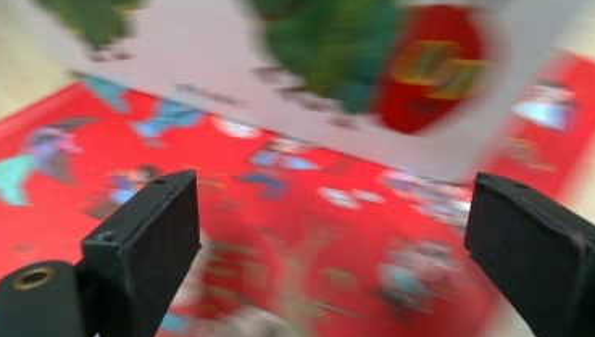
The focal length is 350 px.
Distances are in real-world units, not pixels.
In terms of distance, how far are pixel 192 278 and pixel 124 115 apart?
7.3 centimetres

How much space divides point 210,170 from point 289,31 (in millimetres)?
55

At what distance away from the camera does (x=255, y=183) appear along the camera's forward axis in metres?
0.123

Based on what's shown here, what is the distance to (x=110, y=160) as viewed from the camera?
0.126m

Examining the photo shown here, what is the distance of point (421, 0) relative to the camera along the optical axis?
0.081 meters

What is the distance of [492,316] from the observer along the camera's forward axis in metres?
0.103

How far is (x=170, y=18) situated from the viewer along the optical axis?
0.110 meters

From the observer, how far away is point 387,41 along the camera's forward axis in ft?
0.300

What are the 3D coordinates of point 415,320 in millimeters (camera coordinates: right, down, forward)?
(34, 44, 101)

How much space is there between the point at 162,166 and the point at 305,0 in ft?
0.246

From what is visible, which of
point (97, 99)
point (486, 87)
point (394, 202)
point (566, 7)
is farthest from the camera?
point (97, 99)

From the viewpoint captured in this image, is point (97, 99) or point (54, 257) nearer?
point (54, 257)

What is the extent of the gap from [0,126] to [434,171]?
0.163 metres

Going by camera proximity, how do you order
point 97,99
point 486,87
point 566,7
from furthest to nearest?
point 97,99 → point 486,87 → point 566,7

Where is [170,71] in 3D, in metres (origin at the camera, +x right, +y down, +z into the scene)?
(-0.047, -0.036, 0.129)

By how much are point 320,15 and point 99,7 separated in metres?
0.079

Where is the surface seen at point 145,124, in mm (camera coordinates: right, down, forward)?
(-59, -17, 135)

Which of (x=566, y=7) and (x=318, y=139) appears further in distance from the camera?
(x=318, y=139)

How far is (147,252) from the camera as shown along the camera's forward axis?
2.46 inches

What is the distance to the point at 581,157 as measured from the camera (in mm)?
136

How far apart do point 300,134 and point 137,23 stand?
0.067 m

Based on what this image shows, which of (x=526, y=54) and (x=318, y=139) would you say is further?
(x=318, y=139)

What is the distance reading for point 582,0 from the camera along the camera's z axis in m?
0.070
